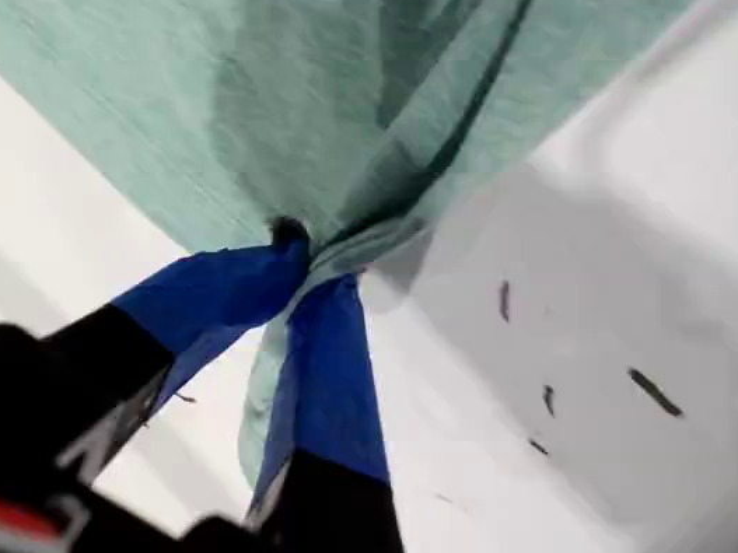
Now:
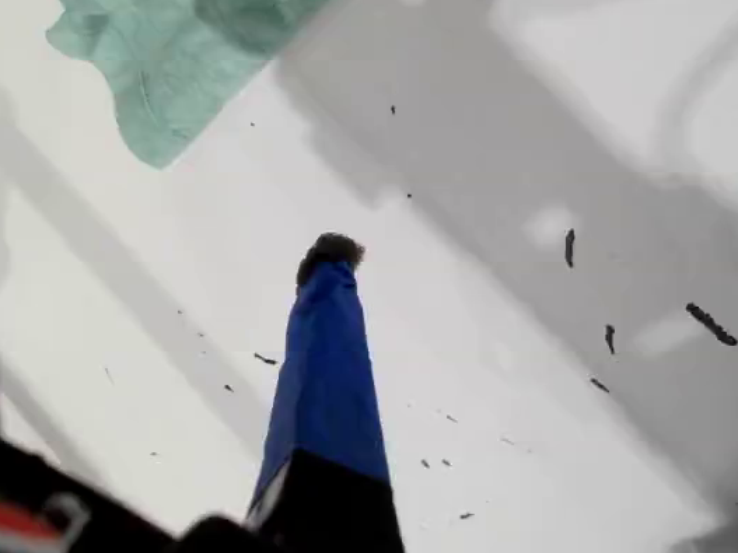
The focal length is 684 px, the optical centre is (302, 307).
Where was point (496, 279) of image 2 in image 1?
[427, 333]
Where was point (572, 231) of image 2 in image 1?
[506, 283]
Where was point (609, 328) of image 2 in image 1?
[548, 388]
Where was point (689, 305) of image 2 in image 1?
[631, 370]
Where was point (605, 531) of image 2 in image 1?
out of view
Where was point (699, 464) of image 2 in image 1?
[639, 527]
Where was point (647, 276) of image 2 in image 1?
[588, 339]
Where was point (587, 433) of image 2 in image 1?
[523, 492]
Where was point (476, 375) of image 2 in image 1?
[407, 430]
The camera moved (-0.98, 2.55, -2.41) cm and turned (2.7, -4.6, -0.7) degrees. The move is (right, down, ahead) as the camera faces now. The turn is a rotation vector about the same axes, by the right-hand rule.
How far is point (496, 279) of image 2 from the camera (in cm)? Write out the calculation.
Match in image 1: (427, 333)
Lens distortion: small
With the camera's turn undone = (427, 333) rotated by (-2.7, 4.6, 0.7) degrees = (485, 368)
Disparity in y = 368 - 279 = 89 px
Pixels from centre = 368 - 307 = 61 px
Depth = (focal length * move down - pixels from centre * move ahead) / disparity = (684 * 2.55 - 61 * (-2.41)) / 89 = (1744.2 - (-147.01)) / 89 = 1891.21 / 89 = 21.2 cm
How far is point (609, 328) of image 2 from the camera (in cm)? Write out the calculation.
Match in image 1: (548, 388)
Lens distortion: small
With the camera's turn undone = (548, 388) rotated by (-2.7, 4.6, 0.7) degrees = (613, 428)
Disparity in y = 428 - 328 = 100 px
Pixels from centre = 428 - 307 = 121 px
Depth = (focal length * move down - pixels from centre * move ahead) / disparity = (684 * 2.55 - 121 * (-2.41)) / 100 = (1744.2 - (-291.61)) / 100 = 2035.81 / 100 = 20.4 cm
